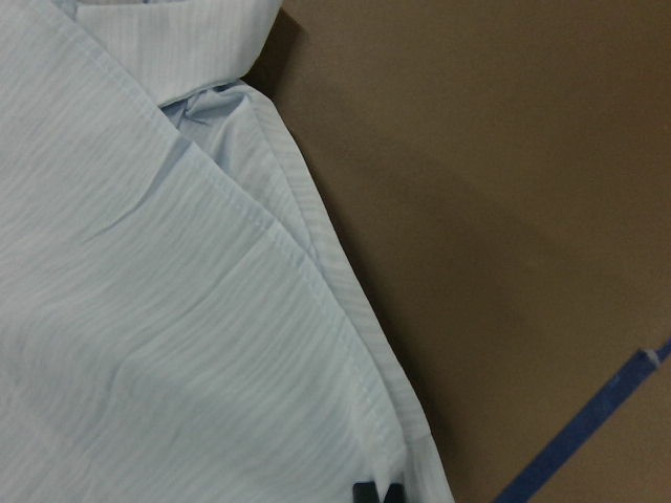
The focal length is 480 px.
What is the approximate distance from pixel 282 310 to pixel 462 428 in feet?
0.30

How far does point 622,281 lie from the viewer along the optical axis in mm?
195

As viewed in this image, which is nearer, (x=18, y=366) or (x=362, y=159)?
(x=362, y=159)

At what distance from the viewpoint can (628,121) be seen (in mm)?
195

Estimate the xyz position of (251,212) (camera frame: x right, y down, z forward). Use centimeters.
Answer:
(-3.9, -1.7, 21.9)

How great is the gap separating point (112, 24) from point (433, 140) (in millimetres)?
162

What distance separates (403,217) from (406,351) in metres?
0.06

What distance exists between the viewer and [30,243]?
0.24 metres

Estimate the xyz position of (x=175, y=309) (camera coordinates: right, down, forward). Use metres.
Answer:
(-0.075, 0.028, 0.225)

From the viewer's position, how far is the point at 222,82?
219mm

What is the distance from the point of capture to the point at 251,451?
20.0 centimetres

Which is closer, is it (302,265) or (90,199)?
(302,265)

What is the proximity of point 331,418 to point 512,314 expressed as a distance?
0.09 metres

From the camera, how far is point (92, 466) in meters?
0.23

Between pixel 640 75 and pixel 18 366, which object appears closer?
pixel 640 75

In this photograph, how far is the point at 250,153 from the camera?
219 millimetres

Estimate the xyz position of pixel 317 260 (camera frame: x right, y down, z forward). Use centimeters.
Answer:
(-0.8, 0.4, 20.2)

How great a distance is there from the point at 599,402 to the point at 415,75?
0.16m

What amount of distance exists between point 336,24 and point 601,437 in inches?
8.16

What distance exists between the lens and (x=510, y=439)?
7.96 inches

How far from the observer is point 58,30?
0.771 feet
